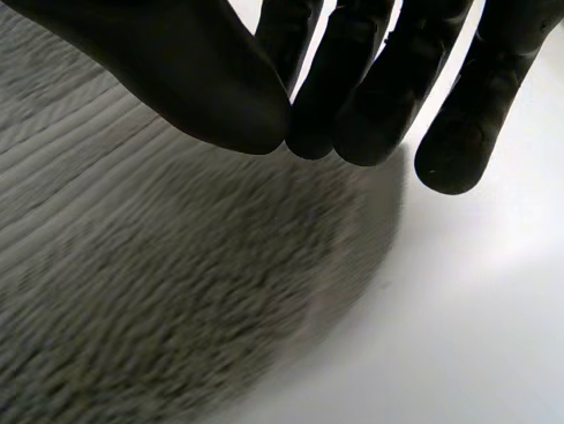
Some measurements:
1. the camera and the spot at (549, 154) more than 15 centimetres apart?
Yes
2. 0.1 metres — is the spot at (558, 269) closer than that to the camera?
No
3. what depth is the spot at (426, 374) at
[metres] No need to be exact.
0.17 metres
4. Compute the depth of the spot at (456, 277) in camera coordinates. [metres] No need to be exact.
0.20 metres
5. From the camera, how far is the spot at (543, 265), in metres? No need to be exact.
0.22 metres
